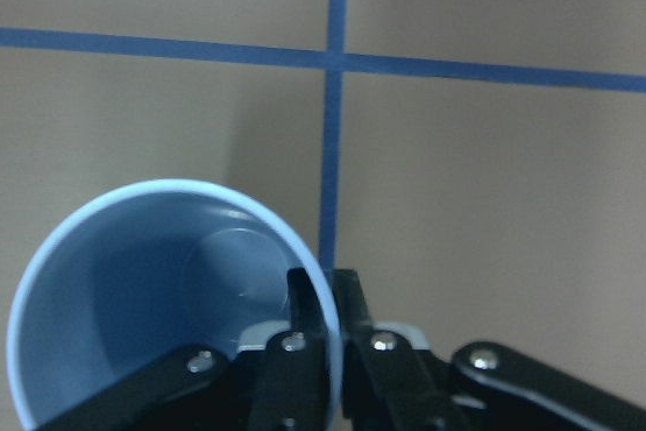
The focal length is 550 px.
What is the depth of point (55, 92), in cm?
29.3
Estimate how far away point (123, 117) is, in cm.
29.6
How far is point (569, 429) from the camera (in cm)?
9.0
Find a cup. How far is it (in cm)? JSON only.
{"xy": [165, 265], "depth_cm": 21.4}
